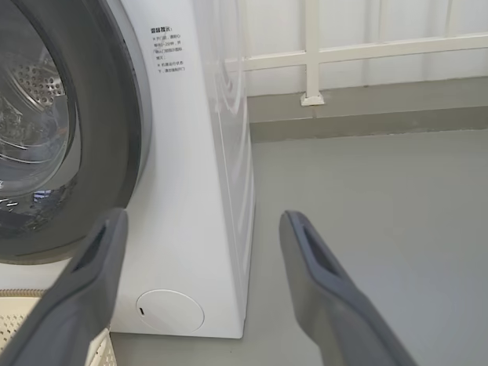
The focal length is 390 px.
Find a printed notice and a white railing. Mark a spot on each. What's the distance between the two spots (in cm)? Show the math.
Printed notice: pixel (169, 53), depth ≈ 39.2 cm
White railing: pixel (312, 57), depth ≈ 115.2 cm
Gap across the image ≈ 43.3 cm
Depth gap = 115.2 - 39.2 = 76.0 cm
Straight-line distance = √(gap across the image² + depth gap²) = √(43.3² + 76.0²) = 87.5 cm
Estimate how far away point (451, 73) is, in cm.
117.8
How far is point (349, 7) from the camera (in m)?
1.104
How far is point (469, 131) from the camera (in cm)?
107.0
